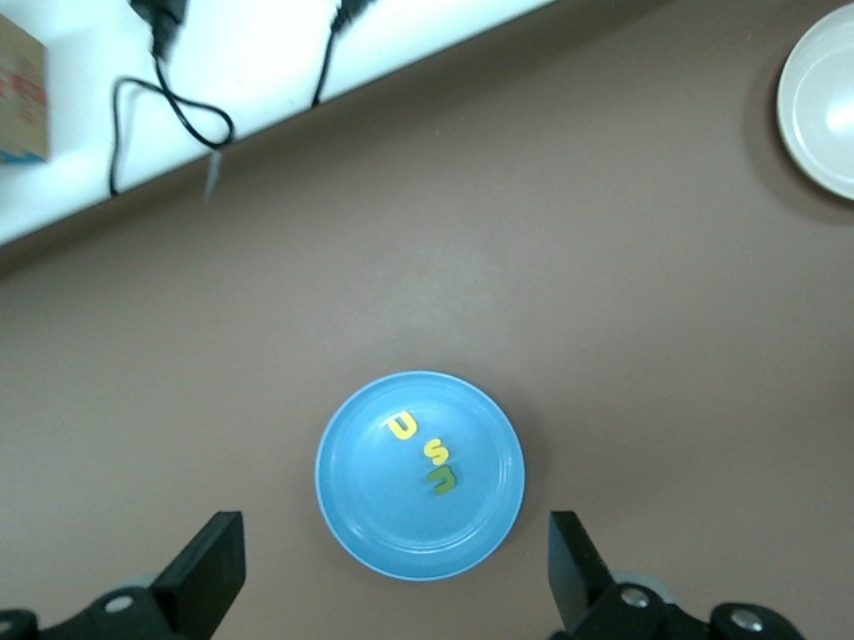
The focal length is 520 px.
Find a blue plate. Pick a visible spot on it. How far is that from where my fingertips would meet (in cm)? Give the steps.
Where the fingertips would meet: at (398, 521), depth ≈ 16.4 cm
Blue plate: at (419, 472), depth ≈ 50.5 cm
Forward = object depth - fingertip depth = 50.5 - 16.4 = 34.1 cm
Right of the fingertips ≈ -0.1 cm
Down from the fingertips ≈ 8.1 cm
Total distance = √(forward² + right² + down²) = √(34.1² + (-0.1)² + 8.1²) = 35.0 cm
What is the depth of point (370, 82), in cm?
53.7
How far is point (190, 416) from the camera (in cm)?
52.3
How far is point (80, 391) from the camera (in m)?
0.529
